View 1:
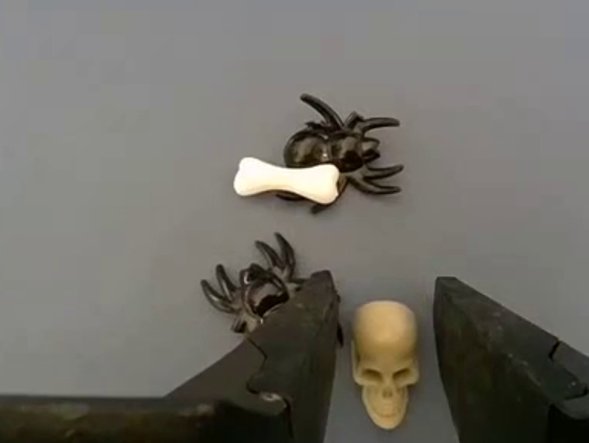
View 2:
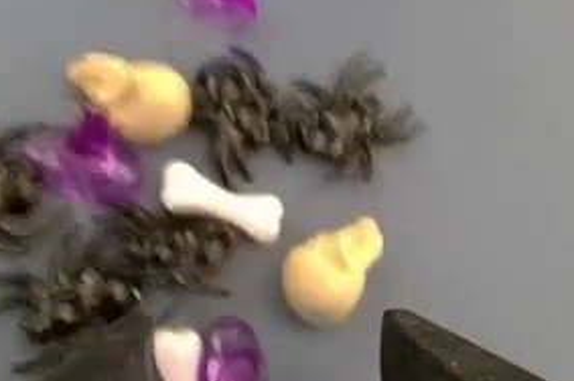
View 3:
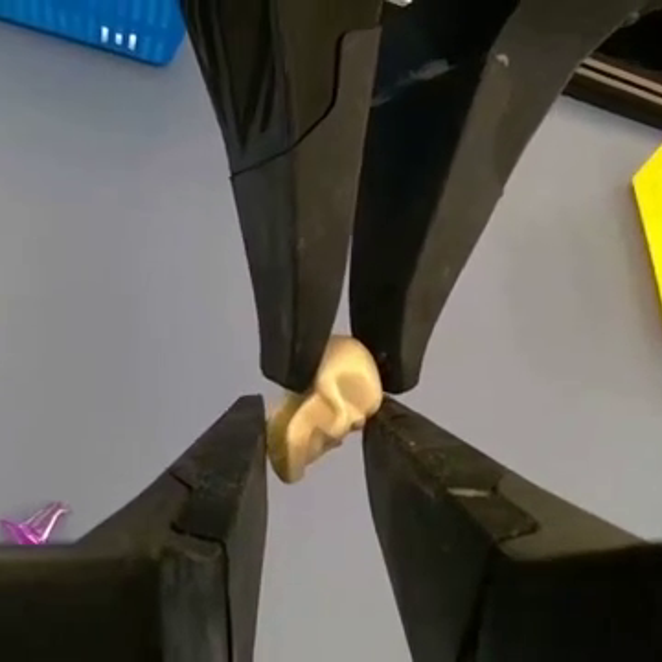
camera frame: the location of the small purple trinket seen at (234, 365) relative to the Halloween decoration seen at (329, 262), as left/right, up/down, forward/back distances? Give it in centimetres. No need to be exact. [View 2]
Left 2 cm, down 2 cm, back 0 cm.

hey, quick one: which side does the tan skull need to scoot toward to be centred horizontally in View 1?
Left.

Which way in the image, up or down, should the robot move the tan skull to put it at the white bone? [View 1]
Up.

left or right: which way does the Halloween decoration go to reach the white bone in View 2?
Left.

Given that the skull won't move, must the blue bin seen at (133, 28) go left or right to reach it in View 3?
Right.

